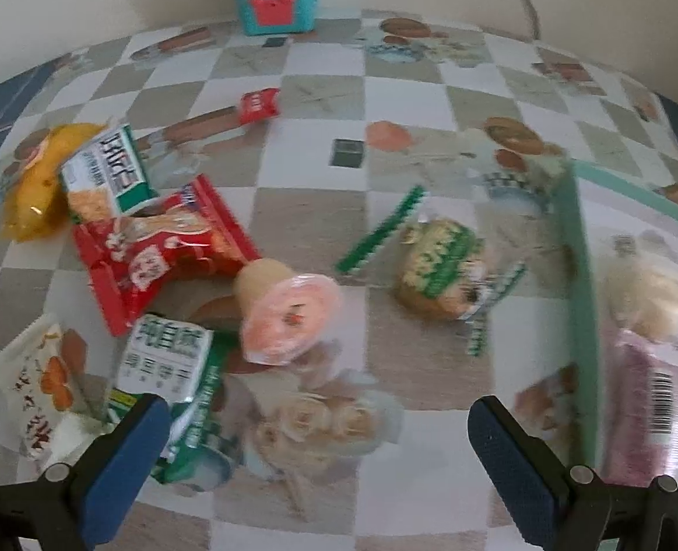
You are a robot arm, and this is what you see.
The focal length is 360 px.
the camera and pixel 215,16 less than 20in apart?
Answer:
yep
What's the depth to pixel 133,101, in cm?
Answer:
The depth is 25.0cm.
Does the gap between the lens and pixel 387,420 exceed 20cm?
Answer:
nope
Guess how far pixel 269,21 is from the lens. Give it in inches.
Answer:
Close to 11.0in.
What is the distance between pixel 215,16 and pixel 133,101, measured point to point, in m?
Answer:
I'd say 0.167m.
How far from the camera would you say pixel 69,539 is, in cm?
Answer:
It's about 3.8cm away.
